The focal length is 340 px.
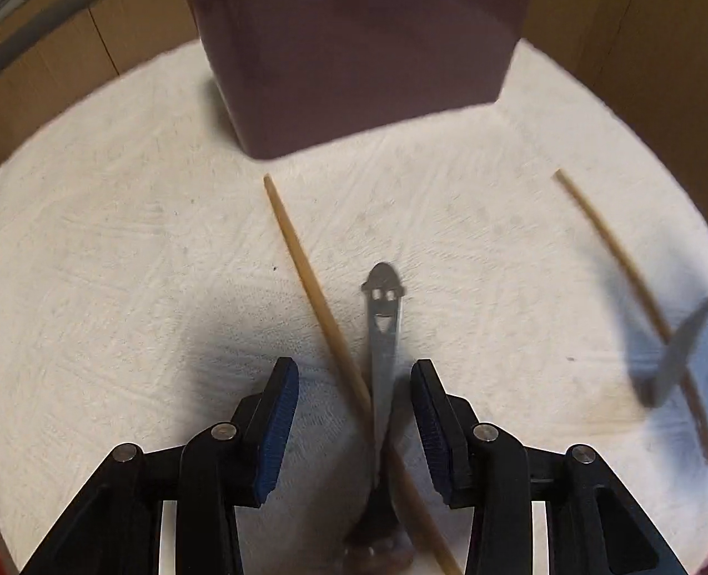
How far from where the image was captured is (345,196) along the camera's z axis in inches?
6.29

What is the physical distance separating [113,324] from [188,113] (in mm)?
151

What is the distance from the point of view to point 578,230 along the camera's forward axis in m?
0.150

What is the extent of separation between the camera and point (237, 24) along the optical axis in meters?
0.096

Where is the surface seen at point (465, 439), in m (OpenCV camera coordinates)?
(0.027, 0.038, 0.075)

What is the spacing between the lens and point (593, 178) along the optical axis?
0.545 feet

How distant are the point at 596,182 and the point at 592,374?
0.396 feet

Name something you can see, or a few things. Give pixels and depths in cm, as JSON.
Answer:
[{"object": "wooden chopstick", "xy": [317, 301], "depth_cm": 13.8}, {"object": "metal spoon", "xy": [382, 345], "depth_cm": 13.0}]

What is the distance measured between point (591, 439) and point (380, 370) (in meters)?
0.099

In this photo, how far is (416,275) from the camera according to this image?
0.142 meters

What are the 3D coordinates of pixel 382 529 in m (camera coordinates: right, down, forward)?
(0.011, 0.088, 0.101)

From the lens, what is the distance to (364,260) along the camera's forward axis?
14.5 centimetres

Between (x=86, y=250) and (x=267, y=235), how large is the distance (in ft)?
0.374

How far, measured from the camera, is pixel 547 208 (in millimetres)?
156

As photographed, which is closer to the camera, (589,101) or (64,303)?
(64,303)

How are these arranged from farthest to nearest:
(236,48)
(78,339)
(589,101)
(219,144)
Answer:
(589,101) > (219,144) > (78,339) > (236,48)

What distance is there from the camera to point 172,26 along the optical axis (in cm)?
22.9

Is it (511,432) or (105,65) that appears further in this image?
(105,65)
